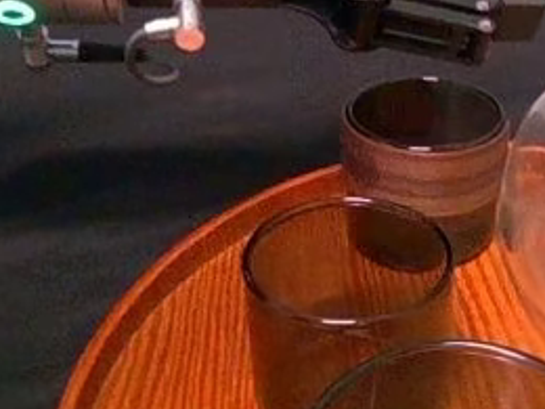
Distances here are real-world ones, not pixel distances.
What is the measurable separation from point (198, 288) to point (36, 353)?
6.4 cm

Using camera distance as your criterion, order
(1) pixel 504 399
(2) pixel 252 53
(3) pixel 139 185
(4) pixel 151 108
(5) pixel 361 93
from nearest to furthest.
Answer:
(1) pixel 504 399, (5) pixel 361 93, (3) pixel 139 185, (4) pixel 151 108, (2) pixel 252 53

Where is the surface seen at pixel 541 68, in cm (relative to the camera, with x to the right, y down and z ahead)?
(17.3, -8.9, 51.5)

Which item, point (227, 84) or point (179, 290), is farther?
point (227, 84)

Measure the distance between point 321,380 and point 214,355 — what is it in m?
0.076

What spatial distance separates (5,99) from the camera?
532 mm

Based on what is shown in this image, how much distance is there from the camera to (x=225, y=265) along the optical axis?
1.179ft

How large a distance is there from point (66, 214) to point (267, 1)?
15.9 cm

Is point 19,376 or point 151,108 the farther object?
point 151,108

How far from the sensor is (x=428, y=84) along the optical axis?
36.9 cm

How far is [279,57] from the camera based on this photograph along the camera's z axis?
1.838 feet

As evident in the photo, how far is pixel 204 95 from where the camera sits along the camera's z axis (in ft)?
1.692

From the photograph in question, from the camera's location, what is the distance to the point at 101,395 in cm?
30.0

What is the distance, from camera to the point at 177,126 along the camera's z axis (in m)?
0.482

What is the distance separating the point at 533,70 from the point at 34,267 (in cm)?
32.0

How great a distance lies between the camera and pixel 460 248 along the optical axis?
0.342m

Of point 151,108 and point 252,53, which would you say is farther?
point 252,53

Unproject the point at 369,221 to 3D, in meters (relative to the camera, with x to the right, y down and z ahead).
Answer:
(0.034, 0.006, 0.285)

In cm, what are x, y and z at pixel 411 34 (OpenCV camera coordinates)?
(5.0, -6.1, 29.6)

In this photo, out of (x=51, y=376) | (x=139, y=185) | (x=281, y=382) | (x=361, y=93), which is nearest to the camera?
(x=281, y=382)

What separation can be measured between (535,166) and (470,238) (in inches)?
2.12

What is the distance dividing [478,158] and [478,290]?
0.056 meters

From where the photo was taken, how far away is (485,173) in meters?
0.321
